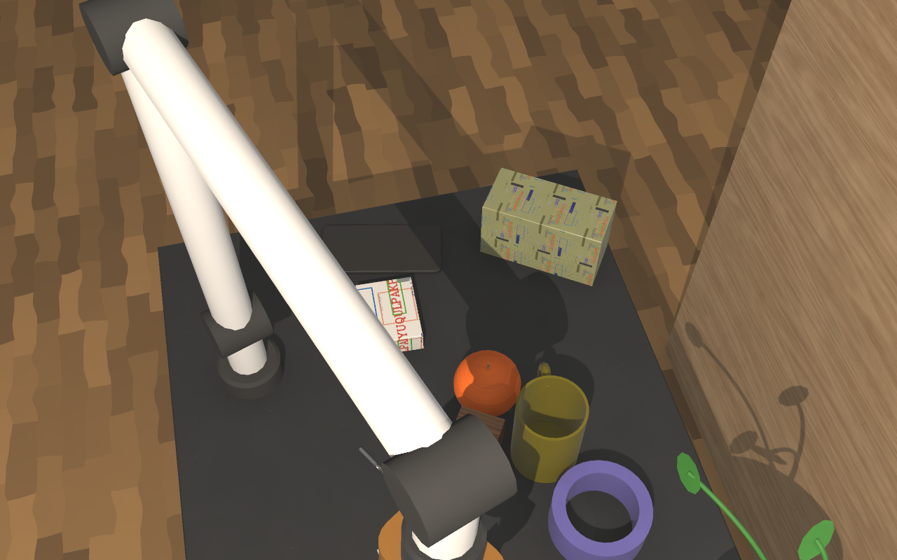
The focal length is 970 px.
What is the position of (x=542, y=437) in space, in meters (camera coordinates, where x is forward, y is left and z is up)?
(0.982, -0.095, -0.160)

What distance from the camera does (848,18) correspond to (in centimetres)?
107.4

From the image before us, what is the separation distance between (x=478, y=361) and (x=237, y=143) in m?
0.490

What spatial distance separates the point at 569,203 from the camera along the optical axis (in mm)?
1177

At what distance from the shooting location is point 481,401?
1066 mm

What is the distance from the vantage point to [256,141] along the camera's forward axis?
7.137ft

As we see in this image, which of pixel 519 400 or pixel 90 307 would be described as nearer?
pixel 519 400

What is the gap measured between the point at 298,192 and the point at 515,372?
112.3 centimetres

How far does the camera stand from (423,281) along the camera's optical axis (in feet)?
4.011

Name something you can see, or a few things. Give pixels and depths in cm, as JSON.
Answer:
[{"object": "box", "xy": [396, 310], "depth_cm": 116.2}]

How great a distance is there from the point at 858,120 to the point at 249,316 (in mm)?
711

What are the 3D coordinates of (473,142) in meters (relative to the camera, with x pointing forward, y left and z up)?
(2.176, -0.056, 0.309)

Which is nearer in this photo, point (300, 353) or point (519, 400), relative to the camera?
point (519, 400)

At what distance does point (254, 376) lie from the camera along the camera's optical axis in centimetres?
110.5

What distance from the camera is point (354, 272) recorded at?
1.223 metres

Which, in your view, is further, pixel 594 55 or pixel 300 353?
pixel 594 55

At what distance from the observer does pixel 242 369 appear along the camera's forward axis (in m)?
1.097

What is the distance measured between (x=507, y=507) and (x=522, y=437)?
0.094 m
